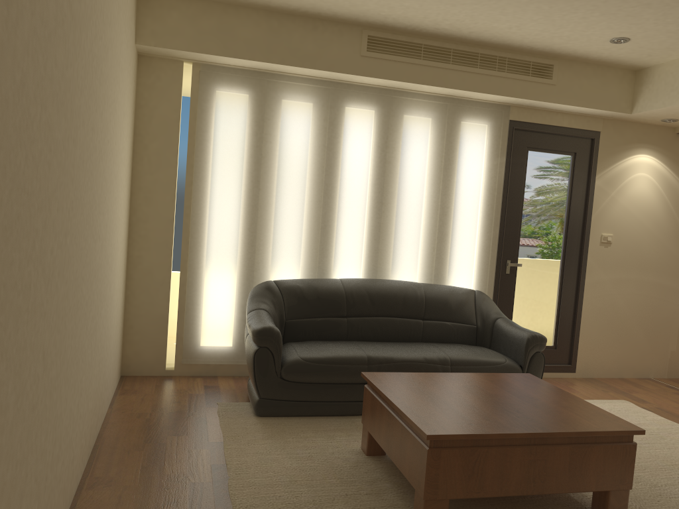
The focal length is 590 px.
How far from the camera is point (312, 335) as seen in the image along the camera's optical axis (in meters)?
4.72

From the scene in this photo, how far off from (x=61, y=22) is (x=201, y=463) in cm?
236

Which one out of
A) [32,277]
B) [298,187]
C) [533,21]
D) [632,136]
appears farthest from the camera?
[632,136]

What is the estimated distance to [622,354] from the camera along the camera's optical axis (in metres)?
6.06

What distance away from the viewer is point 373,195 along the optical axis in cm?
523

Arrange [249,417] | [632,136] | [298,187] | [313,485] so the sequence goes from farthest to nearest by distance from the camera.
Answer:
[632,136] > [298,187] > [249,417] > [313,485]

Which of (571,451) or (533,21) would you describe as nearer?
(571,451)

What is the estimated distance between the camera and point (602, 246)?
5.89m

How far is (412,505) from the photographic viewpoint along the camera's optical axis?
118 inches

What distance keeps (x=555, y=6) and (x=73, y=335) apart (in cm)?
369

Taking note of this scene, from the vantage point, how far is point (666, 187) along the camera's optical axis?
603 centimetres

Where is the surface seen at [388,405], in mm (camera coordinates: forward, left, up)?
(3264, -271, -837)

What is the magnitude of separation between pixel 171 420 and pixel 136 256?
1.50 meters

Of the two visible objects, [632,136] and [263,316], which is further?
[632,136]

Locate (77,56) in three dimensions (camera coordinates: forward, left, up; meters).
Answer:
(2.29, 1.02, 0.77)

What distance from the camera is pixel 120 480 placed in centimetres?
303

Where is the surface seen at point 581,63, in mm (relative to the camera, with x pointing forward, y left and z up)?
(5328, -2190, 1733)

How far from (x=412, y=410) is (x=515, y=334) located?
2051 millimetres

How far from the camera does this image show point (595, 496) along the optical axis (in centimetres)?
306

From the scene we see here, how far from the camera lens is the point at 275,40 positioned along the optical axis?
4634mm

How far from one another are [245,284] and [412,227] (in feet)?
5.18

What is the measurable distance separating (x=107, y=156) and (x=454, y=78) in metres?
3.04
